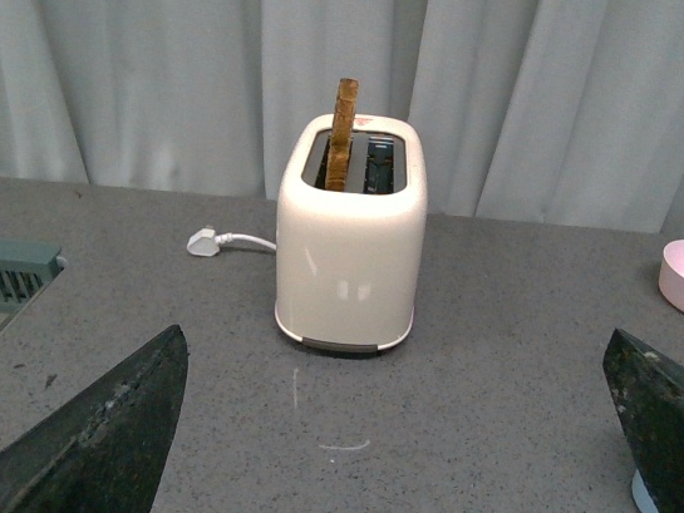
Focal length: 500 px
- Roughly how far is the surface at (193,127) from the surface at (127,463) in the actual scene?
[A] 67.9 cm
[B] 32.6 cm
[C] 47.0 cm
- [A]
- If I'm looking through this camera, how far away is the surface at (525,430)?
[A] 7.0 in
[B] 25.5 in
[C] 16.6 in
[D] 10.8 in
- [C]
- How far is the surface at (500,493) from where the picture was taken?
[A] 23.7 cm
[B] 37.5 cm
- [B]
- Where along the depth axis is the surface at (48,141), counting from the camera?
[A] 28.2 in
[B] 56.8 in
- [A]
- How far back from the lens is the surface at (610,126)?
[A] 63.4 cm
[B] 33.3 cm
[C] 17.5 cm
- [A]
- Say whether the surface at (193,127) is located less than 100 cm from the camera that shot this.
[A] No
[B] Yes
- [B]
